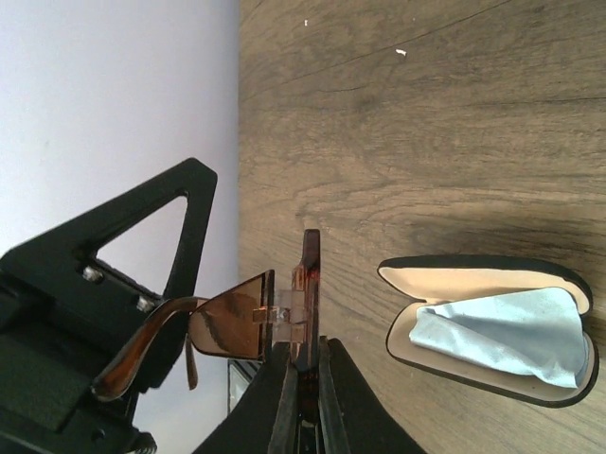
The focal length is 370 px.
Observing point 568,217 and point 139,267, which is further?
point 139,267

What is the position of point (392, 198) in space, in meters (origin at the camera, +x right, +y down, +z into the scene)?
(0.093, -0.029, 0.377)

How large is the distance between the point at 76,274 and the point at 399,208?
30.2cm

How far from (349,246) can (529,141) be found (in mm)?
221

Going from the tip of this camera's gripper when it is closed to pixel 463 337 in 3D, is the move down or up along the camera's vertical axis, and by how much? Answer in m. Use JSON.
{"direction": "down", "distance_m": 0.051}

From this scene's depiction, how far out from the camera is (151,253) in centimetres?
68.8

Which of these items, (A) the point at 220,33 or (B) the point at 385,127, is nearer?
(B) the point at 385,127

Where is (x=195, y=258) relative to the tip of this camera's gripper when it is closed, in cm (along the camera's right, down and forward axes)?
(-4.5, -2.2, 5.5)

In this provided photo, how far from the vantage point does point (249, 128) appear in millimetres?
641

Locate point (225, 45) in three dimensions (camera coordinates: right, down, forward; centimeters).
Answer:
(-14.5, -35.0, 70.9)

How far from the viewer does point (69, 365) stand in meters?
0.108

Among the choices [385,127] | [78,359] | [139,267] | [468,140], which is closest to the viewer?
[78,359]

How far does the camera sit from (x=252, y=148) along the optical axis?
0.636 meters

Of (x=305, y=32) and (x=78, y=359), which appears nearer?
(x=78, y=359)

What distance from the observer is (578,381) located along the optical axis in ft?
0.693

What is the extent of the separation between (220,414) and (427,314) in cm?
67.2

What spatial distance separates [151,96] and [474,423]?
664 millimetres

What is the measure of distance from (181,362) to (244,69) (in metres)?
0.586

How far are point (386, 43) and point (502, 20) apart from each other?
0.390 feet

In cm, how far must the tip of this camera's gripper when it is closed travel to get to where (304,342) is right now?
1.6

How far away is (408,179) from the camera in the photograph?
0.359 metres

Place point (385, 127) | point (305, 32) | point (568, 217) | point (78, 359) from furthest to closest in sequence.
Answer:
point (305, 32), point (385, 127), point (568, 217), point (78, 359)

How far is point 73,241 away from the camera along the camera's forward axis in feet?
0.426

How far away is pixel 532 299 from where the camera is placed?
0.851ft

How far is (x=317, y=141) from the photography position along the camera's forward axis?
1.569 ft

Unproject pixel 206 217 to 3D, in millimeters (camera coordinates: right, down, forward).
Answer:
(-40, -4, 157)

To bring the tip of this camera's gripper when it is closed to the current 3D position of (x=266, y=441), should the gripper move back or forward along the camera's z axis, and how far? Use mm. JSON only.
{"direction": "back", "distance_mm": 42}
